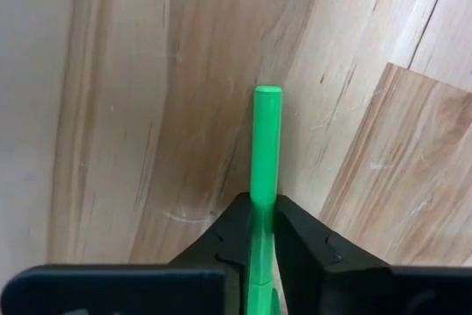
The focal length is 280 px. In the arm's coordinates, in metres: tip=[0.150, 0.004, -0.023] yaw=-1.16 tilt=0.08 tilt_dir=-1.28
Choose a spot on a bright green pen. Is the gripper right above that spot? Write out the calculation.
Bright green pen: pixel (264, 139)
Where the gripper would land: (266, 209)
Offset right in the image ≈ -0.003 m
Offset up in the image ≈ 0.029 m
Image right, in the arm's axes = (cos(yaw), sin(yaw)) = (cos(-1.16), sin(-1.16)) = (0.399, -0.917)
Image up, in the arm's axes = (-sin(yaw), cos(yaw)) = (0.917, 0.399)
Move = offset right * image right + offset up * image up = -0.003 * (0.399, -0.917) + 0.029 * (0.917, 0.399) = (0.025, 0.014) m
Target = tip + move = (0.150, 0.004) + (0.025, 0.014) = (0.175, 0.018) m
Length of the move = sqrt(0.025^2 + 0.014^2) = 0.029 m
Lined up (within 0.02 m)? 0.029 >= 0.02, so no
